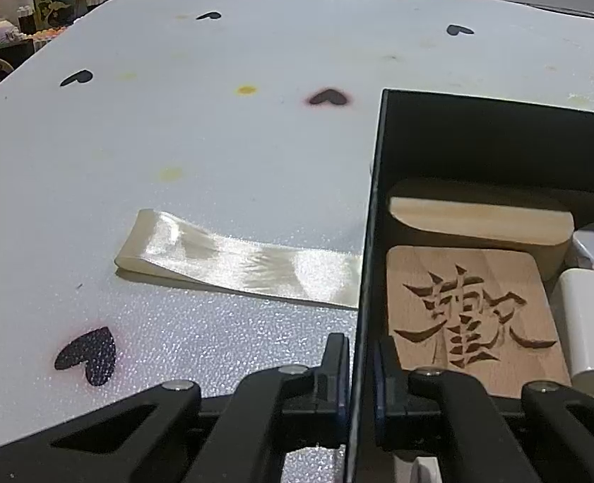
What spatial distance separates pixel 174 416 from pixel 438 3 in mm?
562

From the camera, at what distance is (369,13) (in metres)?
0.498

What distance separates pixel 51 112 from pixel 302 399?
0.352 m

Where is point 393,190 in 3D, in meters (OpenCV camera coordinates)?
(0.043, -0.023, 0.234)

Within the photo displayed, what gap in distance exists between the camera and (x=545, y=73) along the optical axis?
0.396 metres

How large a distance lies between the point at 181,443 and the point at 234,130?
0.270 m

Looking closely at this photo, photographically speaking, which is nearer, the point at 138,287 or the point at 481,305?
the point at 481,305

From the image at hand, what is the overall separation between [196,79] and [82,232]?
0.180 meters

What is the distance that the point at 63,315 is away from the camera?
8.70 inches

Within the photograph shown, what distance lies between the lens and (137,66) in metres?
0.419

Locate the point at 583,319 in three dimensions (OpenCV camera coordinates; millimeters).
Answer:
(104, 30, 172)

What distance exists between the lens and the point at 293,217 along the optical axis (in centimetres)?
26.5

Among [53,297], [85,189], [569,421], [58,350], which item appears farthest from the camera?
[85,189]

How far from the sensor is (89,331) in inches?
8.44

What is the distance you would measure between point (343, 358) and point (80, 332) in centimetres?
14.0

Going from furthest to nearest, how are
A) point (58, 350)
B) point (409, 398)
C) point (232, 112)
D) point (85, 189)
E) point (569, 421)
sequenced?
point (232, 112)
point (85, 189)
point (58, 350)
point (409, 398)
point (569, 421)

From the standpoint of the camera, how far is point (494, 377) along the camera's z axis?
164 mm

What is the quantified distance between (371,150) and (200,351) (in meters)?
0.164

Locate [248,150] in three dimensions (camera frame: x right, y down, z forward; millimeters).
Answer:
(-29, -54, 313)

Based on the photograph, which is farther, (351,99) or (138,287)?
(351,99)

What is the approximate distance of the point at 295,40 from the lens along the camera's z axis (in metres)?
0.446

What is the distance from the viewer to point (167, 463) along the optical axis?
0.245 feet

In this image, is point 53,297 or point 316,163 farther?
point 316,163
